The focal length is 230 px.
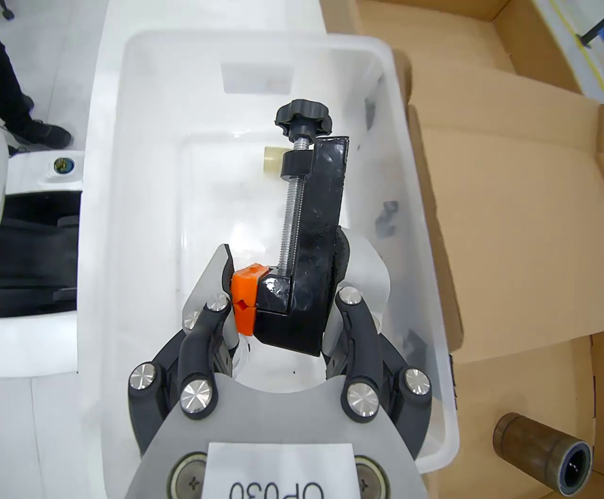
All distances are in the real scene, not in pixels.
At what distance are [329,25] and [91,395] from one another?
1.607 feet

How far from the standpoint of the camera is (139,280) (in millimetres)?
173

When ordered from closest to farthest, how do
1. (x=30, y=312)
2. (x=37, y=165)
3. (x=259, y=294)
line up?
(x=259, y=294), (x=30, y=312), (x=37, y=165)

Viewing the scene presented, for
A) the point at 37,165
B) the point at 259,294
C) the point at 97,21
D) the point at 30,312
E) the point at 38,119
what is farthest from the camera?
the point at 97,21

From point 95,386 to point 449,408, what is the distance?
0.903ft

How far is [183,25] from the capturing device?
10.83 inches

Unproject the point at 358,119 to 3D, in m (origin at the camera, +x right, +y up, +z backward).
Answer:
(0.072, 0.128, -0.217)

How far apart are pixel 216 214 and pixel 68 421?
1.093 metres

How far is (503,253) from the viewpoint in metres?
0.190

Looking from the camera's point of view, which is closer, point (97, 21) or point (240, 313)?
point (240, 313)

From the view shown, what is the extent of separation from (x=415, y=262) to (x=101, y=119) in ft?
1.118

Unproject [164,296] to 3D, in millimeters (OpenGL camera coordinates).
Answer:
(-110, -43, -211)

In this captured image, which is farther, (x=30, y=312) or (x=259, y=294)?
(x=30, y=312)

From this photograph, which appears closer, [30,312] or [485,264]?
[485,264]

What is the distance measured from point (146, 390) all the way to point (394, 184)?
184 mm

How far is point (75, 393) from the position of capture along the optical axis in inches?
31.38

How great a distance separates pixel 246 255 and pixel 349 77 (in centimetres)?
19.9

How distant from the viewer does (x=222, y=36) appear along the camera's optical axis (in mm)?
173

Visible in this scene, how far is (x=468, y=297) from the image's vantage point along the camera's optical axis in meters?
0.177

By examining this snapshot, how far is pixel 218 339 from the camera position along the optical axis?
83mm

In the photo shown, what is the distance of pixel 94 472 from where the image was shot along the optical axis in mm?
185

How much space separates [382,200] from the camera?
0.187 meters

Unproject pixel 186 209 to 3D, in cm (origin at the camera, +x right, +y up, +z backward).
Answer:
(-10.1, 4.0, -23.2)
